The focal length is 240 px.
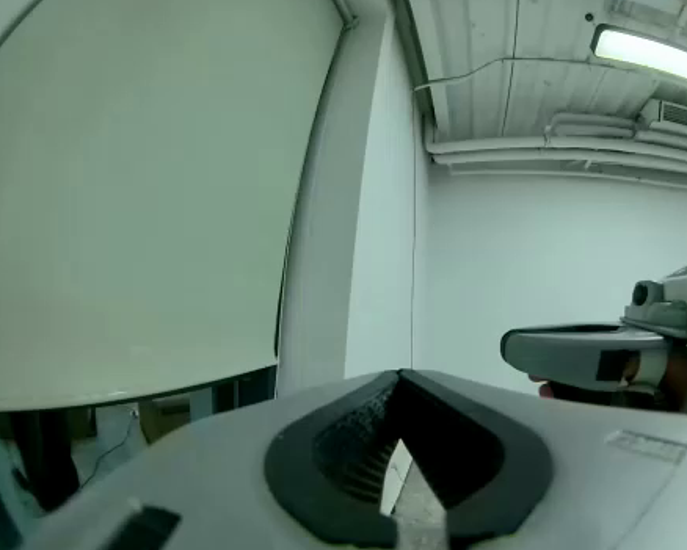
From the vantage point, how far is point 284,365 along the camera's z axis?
0.686 meters

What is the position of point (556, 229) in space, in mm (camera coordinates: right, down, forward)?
(1720, -361, 1432)

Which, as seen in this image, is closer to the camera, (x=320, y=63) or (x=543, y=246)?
(x=320, y=63)

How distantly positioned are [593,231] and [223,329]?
2.455 m

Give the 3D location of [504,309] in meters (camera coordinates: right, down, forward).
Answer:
(1.254, 0.293, 1.588)

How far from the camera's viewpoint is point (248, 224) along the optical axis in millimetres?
533

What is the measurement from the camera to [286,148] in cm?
61.4

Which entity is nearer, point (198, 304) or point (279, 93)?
point (198, 304)

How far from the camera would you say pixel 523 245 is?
5.117ft

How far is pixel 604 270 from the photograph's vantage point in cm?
119.5

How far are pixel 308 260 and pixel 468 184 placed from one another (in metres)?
1.802

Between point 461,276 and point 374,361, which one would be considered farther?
point 461,276

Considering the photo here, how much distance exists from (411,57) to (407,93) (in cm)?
36.3

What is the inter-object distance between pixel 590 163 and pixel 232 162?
8.041 ft

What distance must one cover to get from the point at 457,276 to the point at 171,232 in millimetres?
1865

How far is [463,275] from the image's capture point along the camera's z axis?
1.759 meters

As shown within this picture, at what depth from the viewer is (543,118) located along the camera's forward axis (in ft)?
4.067

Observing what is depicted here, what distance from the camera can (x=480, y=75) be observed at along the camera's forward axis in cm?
112.7

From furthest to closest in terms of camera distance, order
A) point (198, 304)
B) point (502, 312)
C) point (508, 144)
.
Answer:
point (502, 312), point (508, 144), point (198, 304)

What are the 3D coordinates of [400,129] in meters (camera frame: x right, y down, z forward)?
(0.255, -0.703, 0.990)

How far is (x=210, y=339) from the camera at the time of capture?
0.455 meters

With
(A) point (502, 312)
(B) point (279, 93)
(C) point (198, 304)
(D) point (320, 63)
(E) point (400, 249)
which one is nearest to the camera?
(C) point (198, 304)

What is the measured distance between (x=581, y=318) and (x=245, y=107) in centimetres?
233.6
